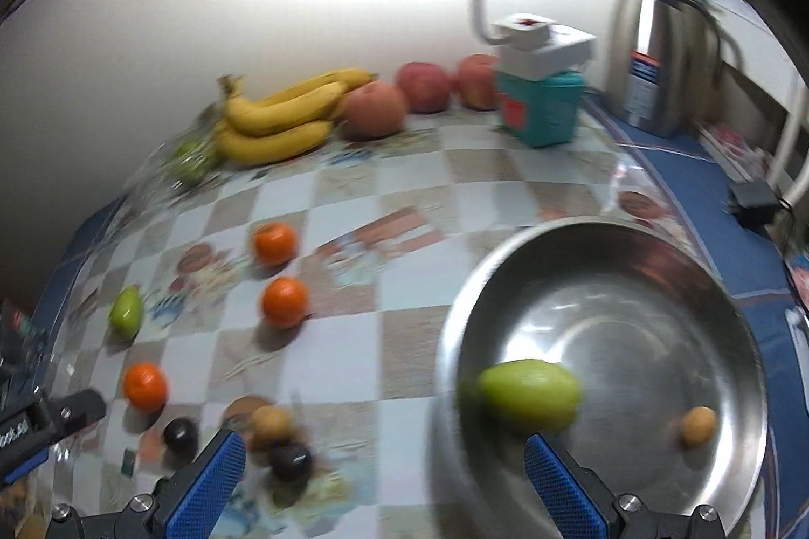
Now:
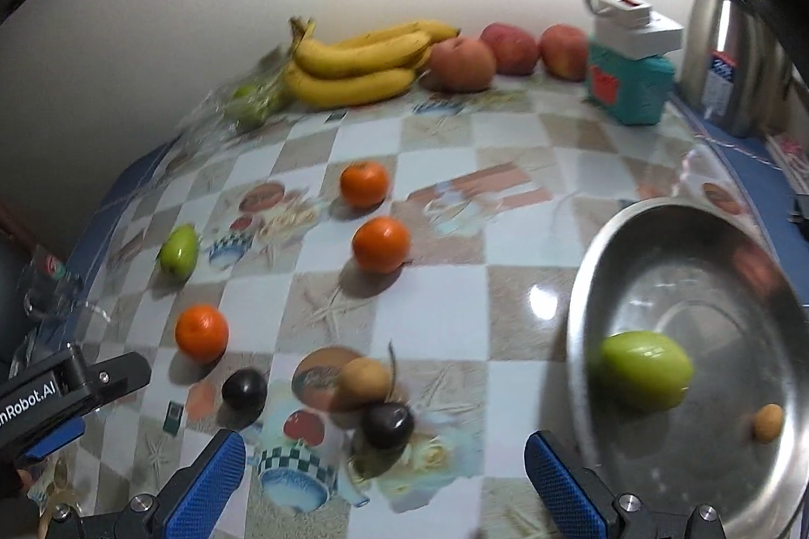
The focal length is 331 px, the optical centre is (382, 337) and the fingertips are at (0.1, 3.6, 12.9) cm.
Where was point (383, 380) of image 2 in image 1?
[284, 424]
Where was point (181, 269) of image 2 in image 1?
[127, 329]
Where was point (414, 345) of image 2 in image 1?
[315, 391]
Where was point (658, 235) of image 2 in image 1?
[553, 257]
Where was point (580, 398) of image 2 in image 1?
[450, 432]
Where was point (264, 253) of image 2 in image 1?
[196, 312]
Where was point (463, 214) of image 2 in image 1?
[362, 264]
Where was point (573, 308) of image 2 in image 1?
[444, 346]
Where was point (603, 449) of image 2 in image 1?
[484, 476]
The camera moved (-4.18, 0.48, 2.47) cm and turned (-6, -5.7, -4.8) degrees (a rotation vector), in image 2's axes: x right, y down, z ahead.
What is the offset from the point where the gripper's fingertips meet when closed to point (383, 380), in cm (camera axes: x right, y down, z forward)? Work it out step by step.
Same point in image 1: (284, 424)
Lens distortion: too large to triangulate
Estimated depth ~ 16.5 cm
Right of the camera = (x - centre x) * depth / focal length = (383 - 382) * 16.5 / 331 = 0.0 cm
Down from the camera = (y - centre y) * depth / focal length = (380 - 337) * 16.5 / 331 = 2.1 cm
From the fingertips = (right, down, depth) - fingertips = (0.0, 2.1, 16.5) - (0.1, 3.6, 12.9) = (-0.1, -1.5, 3.6) cm
Would closing now pinch that exact spot? no
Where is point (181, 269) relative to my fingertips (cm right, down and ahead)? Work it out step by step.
Same point in image 1: (127, 329)
Lens distortion: too large to triangulate
Estimated depth ~ 24.9 cm
Right of the camera ~ -17.8 cm
Down from the camera ~ -6.1 cm
From the fingertips = (right, down, depth) - fingertips = (-17.8, -6.1, 24.9) - (0.1, 3.6, 12.9) = (-17.9, -9.7, 12.0) cm
Would closing now pinch that exact spot? no
